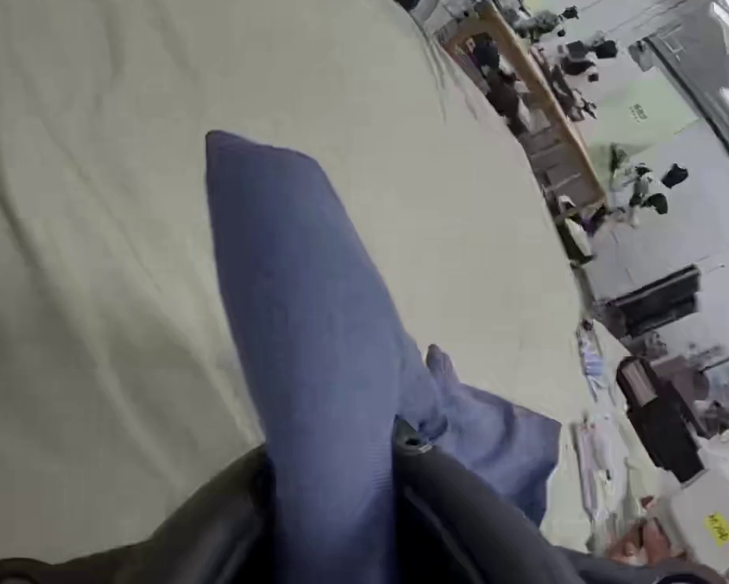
Camera-to-point (485, 129) range? Measure in centimetres.
The camera is 98.3 centimeters from point (485, 129).
Estimate depth: point (357, 216). Measure in centimetres.
40.0 centimeters or so.
From the camera's point of view, is point (384, 51) or point (677, 228) farther away?
Point (677, 228) is the more distant one.
distance camera point (6, 333)
Measure in centimetres.
I'd estimate 14.8 centimeters.
How long would a straight line from point (6, 333) to point (525, 226) be? Measure in centimetres.
About 95.5 centimeters, straight-line.
how about point (525, 226), is it farther than 190 centimeters from the camera
True or false?
false
what depth is point (612, 140) at
Measure in centimetres.
Around 449.2 centimeters.
